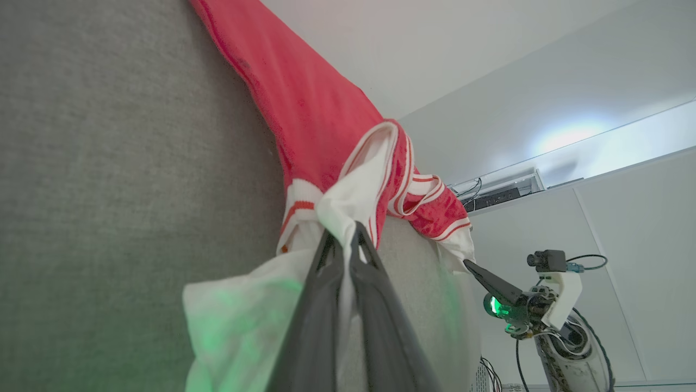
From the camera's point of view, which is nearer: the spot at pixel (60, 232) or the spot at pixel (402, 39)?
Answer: the spot at pixel (60, 232)
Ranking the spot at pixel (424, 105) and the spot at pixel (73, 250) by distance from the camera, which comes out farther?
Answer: the spot at pixel (424, 105)
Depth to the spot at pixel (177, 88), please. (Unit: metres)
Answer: 0.147 meters
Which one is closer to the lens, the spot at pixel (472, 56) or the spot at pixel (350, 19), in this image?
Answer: the spot at pixel (350, 19)
